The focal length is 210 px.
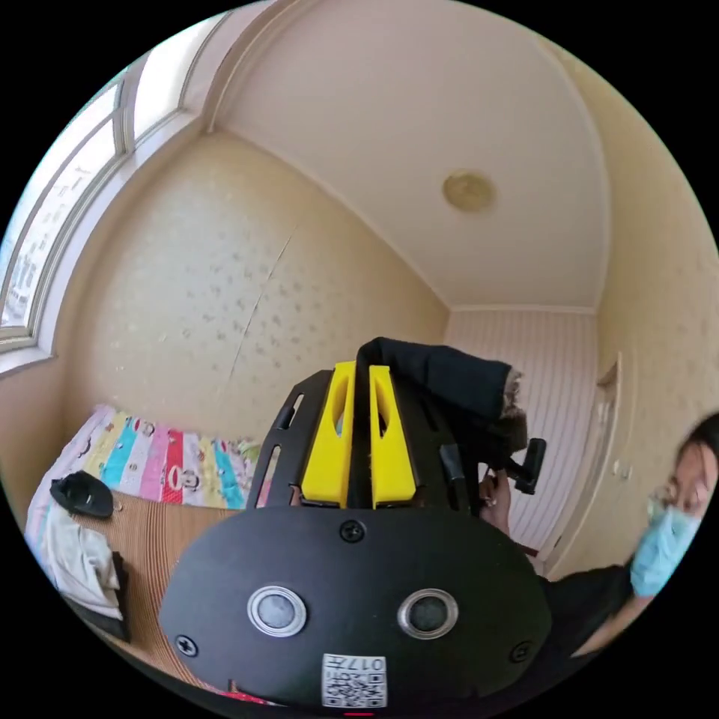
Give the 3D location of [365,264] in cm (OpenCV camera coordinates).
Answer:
(1.6, -122.7, 231.5)

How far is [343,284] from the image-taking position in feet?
7.190

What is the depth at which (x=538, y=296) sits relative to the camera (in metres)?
2.185

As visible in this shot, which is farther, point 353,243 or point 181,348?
point 353,243

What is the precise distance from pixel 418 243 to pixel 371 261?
635mm

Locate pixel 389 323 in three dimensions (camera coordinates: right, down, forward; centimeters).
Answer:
(32.8, -56.9, 261.7)

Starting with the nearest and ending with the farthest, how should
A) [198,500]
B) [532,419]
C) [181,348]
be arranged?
[198,500], [181,348], [532,419]

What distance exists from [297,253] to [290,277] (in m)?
0.265

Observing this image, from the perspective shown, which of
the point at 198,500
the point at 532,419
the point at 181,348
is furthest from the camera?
the point at 532,419

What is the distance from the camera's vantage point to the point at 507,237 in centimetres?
163.9

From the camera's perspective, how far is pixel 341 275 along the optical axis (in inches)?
85.32

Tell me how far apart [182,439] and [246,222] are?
1.958 meters

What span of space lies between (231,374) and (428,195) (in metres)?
2.473

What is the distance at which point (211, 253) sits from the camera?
4.543 feet

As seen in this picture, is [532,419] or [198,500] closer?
[198,500]

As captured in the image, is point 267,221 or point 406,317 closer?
point 267,221

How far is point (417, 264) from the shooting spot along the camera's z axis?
266.5 cm

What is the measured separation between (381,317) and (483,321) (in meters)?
1.769

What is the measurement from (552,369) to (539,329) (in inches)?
24.70

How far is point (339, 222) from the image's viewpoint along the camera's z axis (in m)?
2.048

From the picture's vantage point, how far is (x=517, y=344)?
8.464ft

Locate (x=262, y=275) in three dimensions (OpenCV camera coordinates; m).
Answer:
(-0.926, -0.849, 1.696)

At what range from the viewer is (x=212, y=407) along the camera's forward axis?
5.084 ft
